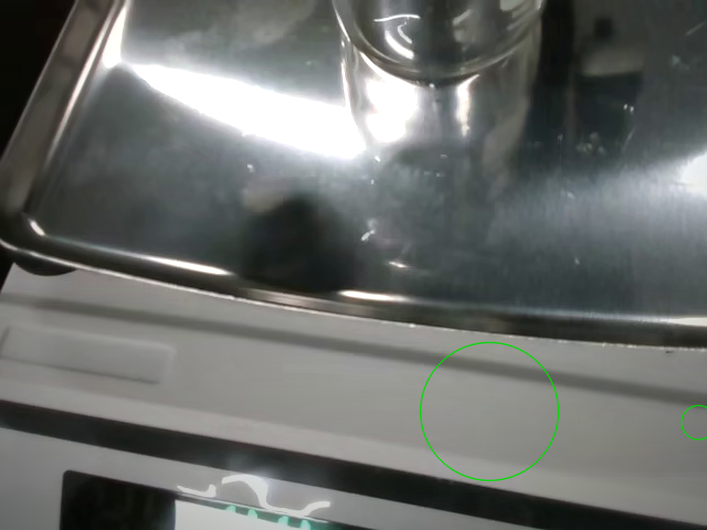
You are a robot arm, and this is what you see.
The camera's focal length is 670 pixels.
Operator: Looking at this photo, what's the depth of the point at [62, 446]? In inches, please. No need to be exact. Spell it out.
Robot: six inches
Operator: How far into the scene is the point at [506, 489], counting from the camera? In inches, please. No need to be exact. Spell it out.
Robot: five inches
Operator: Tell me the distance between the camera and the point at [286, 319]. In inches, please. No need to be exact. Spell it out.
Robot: six inches
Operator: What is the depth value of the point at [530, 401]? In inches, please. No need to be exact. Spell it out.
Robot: five inches
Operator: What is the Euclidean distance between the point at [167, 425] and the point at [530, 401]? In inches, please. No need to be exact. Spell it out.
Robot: three inches
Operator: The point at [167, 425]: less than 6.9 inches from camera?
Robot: yes
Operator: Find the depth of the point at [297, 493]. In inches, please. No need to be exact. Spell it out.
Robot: five inches
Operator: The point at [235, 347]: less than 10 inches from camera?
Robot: yes
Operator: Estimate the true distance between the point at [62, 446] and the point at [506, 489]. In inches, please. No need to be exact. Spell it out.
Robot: four inches
